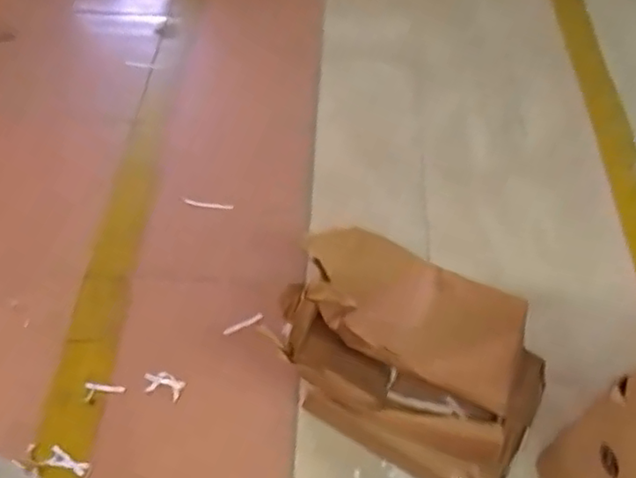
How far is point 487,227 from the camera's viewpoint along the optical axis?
1.860m

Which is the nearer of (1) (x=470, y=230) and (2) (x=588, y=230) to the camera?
(2) (x=588, y=230)

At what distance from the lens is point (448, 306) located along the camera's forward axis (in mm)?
1159

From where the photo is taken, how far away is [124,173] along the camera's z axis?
94.41 inches

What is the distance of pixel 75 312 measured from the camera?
1410mm

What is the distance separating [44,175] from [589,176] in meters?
1.869

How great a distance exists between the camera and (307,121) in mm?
2423

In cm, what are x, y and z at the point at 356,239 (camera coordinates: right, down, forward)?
(8.4, 0.0, 131.6)

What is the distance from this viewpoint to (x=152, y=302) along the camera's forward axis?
4.738ft

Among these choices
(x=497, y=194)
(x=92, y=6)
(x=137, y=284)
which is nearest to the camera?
(x=137, y=284)

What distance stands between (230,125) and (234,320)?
1.246 meters

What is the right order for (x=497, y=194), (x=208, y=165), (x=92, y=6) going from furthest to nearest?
(x=208, y=165) → (x=92, y=6) → (x=497, y=194)

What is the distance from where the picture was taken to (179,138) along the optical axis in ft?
8.089

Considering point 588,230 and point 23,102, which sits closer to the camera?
point 588,230

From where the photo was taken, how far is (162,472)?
1202 millimetres

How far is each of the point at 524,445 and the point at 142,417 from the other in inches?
30.18

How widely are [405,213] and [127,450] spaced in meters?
1.196

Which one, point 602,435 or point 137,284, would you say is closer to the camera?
point 602,435

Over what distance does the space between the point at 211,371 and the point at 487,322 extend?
58.2cm

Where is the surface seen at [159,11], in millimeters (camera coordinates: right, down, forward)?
(-562, -811, 2202)

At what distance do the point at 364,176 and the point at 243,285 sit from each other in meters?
0.852

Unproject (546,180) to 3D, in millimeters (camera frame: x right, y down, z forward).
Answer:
(668, -172, 1758)

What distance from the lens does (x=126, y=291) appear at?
1469 mm
